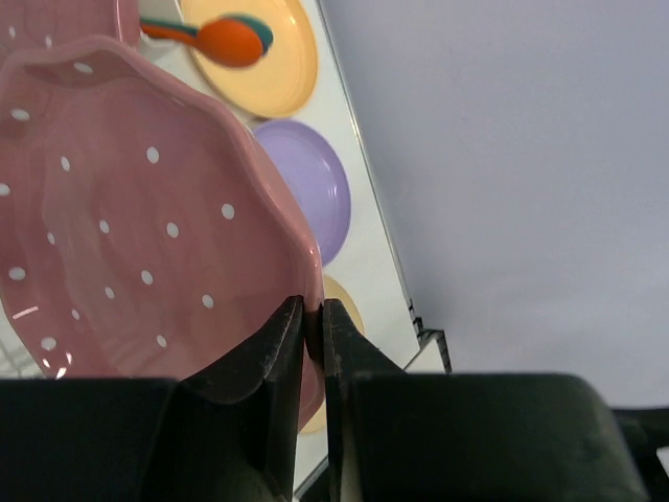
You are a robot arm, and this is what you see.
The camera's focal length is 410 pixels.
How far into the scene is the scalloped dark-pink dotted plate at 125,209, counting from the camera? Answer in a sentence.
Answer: I'd estimate 18.0 cm.
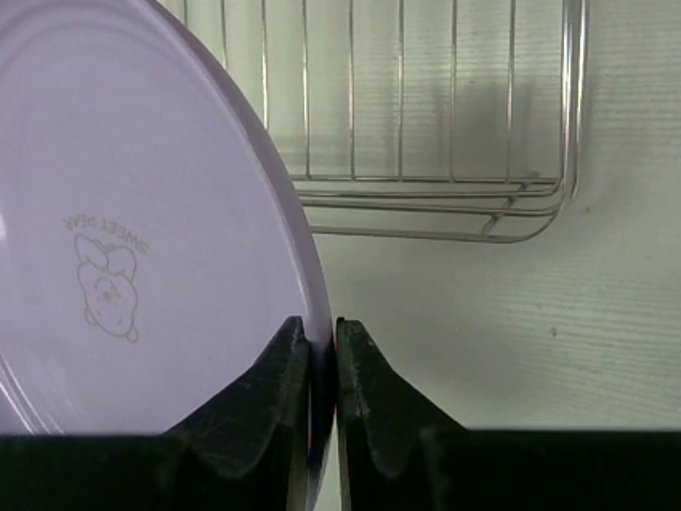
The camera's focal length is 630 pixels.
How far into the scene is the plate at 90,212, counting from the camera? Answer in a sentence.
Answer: I'd estimate 19.5 cm.
